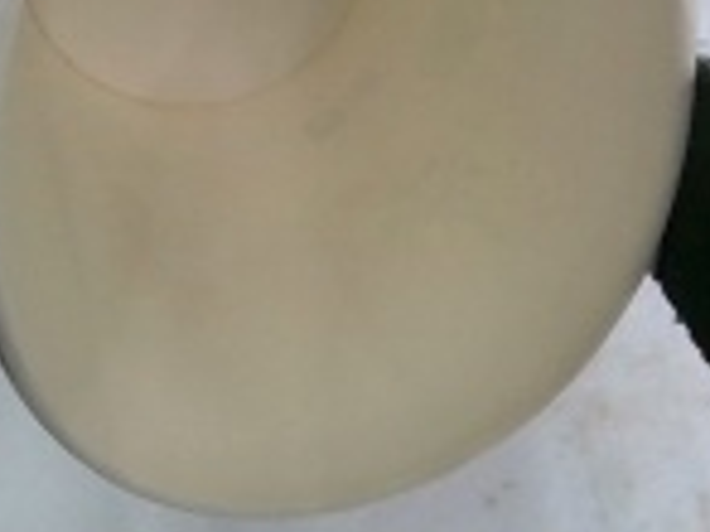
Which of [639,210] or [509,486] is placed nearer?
[639,210]

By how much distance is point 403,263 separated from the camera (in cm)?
13.2

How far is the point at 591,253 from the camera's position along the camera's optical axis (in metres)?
0.114

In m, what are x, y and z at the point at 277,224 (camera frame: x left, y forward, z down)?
(0.010, 0.139, -0.006)

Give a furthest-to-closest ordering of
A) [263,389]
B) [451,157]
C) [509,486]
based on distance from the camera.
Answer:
[509,486], [451,157], [263,389]

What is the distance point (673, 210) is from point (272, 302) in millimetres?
46

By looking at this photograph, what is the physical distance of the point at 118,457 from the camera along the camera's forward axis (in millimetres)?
95

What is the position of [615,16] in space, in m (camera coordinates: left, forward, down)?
(-0.026, 0.106, -0.025)

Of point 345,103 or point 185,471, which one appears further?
point 345,103

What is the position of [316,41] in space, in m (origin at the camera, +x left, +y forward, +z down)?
(0.006, 0.159, -0.034)

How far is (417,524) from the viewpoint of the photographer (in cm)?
20.1

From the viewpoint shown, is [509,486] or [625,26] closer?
[625,26]

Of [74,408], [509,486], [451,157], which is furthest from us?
[509,486]

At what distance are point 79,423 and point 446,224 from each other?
0.185 feet

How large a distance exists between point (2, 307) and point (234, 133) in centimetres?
7.3

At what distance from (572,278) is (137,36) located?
7.5cm

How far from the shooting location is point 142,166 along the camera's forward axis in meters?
0.139

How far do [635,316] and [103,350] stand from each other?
0.148m

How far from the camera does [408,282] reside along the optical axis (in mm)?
130

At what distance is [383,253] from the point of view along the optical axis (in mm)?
134

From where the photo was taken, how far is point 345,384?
119mm

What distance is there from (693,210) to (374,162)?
4.8 centimetres

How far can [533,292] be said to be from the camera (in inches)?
4.72
